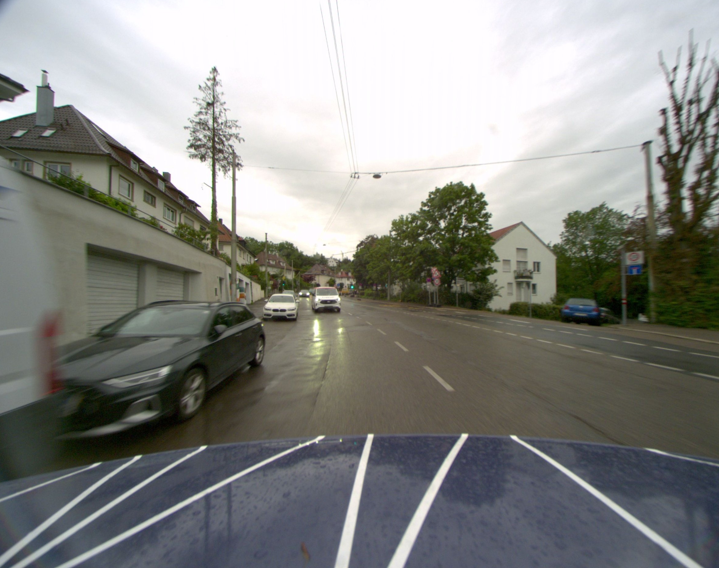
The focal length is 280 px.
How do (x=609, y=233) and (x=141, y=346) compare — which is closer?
(x=141, y=346)

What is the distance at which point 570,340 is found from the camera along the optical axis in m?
8.50

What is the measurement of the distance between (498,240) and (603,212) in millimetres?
18203

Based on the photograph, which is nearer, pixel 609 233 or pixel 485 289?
pixel 485 289

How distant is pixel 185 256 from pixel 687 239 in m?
21.1

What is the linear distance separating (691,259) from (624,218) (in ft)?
104

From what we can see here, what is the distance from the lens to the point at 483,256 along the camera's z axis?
82.9 ft

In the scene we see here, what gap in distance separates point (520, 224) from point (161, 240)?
3476 cm

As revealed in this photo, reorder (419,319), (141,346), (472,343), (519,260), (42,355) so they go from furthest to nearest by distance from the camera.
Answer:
1. (519,260)
2. (419,319)
3. (472,343)
4. (141,346)
5. (42,355)

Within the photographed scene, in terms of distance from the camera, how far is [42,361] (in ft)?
6.02

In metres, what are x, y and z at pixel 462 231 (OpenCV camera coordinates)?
(10.22, -5.15, 27.28)

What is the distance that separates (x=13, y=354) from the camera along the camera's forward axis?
1.80 metres

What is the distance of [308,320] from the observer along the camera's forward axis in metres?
16.4

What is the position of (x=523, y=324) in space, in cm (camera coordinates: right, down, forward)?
(834, 204, 1371)

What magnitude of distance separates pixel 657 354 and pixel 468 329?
5.67 m

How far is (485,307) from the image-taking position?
26.1 metres

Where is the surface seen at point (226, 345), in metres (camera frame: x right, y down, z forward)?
(-2.14, 1.01, 4.59)

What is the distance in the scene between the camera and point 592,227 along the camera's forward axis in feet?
114

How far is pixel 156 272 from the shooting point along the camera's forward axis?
1112 centimetres

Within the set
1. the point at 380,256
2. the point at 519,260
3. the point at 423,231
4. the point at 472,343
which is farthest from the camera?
the point at 380,256

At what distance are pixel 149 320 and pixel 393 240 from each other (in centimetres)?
3586

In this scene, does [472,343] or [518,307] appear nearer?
[472,343]

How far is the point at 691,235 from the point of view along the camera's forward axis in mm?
11201
